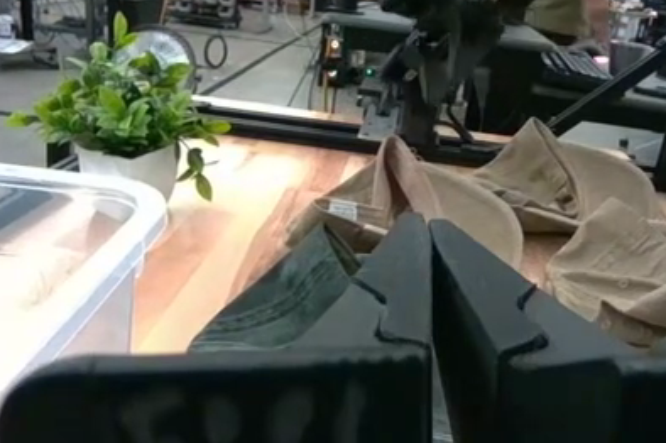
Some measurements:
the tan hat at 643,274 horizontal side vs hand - Right
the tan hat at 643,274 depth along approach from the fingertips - 0.314m
